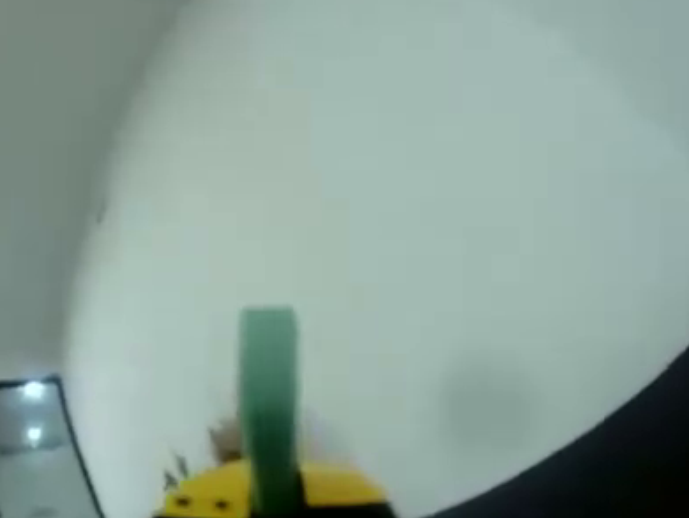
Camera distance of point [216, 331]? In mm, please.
Looks like 845 mm.
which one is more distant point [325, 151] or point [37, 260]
Point [37, 260] sits farther back.
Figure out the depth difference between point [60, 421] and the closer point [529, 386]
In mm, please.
Point [60, 421] sits 1422 mm further back.
